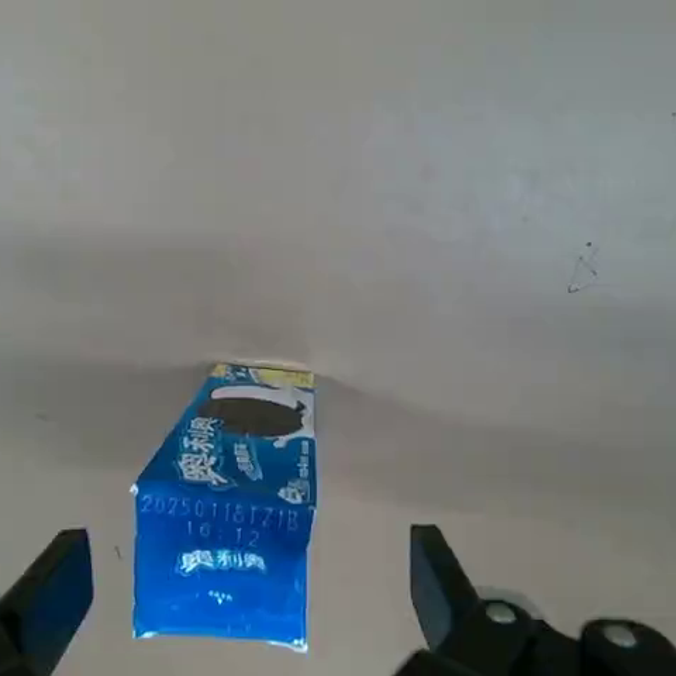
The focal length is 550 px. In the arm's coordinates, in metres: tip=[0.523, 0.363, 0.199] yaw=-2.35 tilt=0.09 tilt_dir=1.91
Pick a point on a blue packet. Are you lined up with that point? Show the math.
Blue packet: at (224, 493)
Where the gripper would land: (265, 473)
Offset right in the picture ≈ -0.012 m
Offset up in the picture ≈ -0.001 m
Picture right, in the arm's axes = (cos(yaw), sin(yaw)) = (cos(-2.35), sin(-2.35)) = (-0.703, -0.711)
Picture up, in the arm's axes = (-sin(yaw), cos(yaw)) = (0.711, -0.703)
Move = offset right × picture right + offset up × picture up = -0.012 × (-0.703, -0.711) + (-0.001) × (0.711, -0.703) = (0.008, 0.009) m
New position = tip + move = (0.523, 0.363) + (0.008, 0.009) = (0.531, 0.372) m
Length of the move = √(0.008² + 0.009²) = 0.012 m
Lined up (within 0.02 m)? 0.012 < 0.02, so yes
